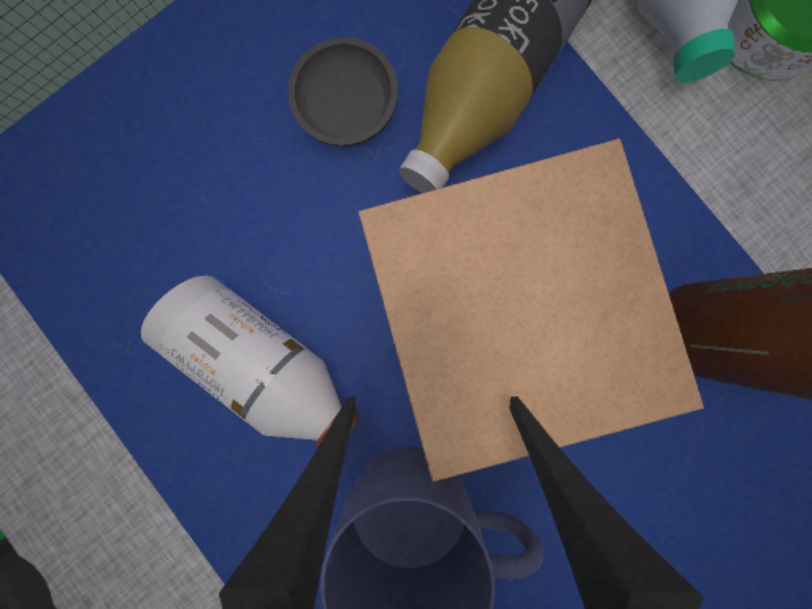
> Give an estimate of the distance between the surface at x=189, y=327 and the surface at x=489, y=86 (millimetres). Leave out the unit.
220
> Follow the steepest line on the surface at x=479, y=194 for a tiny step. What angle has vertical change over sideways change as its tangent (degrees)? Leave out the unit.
0
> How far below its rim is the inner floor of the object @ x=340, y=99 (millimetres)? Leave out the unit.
10
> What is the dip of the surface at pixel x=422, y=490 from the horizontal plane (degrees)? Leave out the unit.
90
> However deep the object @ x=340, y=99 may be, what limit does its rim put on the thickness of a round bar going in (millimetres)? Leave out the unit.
69
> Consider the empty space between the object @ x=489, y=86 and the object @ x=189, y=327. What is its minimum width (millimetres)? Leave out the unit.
129
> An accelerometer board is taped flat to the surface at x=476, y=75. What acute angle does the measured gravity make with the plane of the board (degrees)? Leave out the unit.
66
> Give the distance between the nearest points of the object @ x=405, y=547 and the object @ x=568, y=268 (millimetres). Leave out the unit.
4
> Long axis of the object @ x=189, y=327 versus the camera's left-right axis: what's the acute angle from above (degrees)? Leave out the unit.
37
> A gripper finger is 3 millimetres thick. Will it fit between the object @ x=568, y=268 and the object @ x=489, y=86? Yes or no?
Yes.
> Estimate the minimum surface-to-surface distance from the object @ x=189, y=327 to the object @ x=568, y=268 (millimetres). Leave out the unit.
36
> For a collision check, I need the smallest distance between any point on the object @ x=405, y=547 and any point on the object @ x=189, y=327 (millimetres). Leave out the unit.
24
